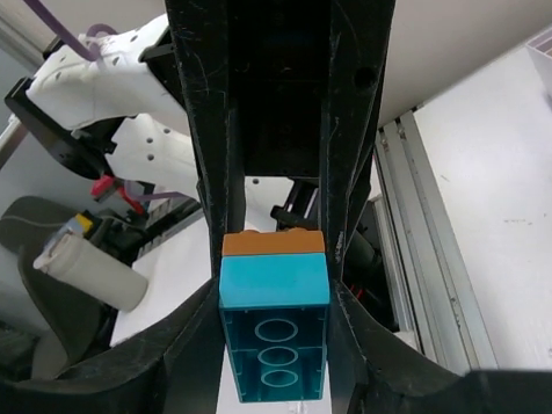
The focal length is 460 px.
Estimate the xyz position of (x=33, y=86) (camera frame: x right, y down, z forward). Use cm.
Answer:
(-21.5, -10.7, 41.5)

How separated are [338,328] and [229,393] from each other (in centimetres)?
53.0

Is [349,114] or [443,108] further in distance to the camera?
[443,108]

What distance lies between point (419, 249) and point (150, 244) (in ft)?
2.206

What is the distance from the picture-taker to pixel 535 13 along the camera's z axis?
2.027 ft

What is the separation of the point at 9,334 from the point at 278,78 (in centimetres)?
297.8

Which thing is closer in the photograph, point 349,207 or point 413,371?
point 413,371

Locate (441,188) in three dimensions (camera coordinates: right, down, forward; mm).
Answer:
(201, -22, 548)

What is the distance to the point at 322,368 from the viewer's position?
15.2cm

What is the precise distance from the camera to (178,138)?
0.484 metres

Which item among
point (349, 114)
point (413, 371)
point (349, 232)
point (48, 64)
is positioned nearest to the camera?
point (413, 371)

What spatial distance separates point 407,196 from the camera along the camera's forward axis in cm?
58.0

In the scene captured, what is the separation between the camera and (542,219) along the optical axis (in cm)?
43.4

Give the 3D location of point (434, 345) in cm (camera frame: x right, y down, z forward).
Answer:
(15.6, 13.6, 43.5)

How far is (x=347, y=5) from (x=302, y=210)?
317 millimetres

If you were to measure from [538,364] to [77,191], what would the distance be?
8.938 ft

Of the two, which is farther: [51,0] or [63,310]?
[63,310]

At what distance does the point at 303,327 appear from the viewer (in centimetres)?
13.8

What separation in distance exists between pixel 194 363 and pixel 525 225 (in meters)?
0.436

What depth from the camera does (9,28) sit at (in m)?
0.626

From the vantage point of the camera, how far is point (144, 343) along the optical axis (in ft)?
0.294

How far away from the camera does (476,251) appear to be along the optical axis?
0.463 metres

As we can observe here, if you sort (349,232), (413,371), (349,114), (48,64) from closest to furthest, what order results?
(413,371), (349,114), (349,232), (48,64)
